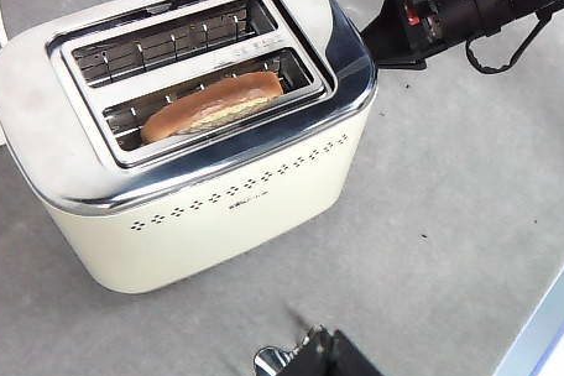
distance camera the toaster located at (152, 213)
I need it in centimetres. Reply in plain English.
35.9 centimeters.
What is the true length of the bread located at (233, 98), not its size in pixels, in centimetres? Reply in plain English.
My estimate is 9.9 centimeters.
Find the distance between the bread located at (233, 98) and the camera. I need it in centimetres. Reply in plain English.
Close to 35.9 centimeters.
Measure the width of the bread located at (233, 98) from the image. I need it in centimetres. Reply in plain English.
Somewhere near 2.3 centimeters.
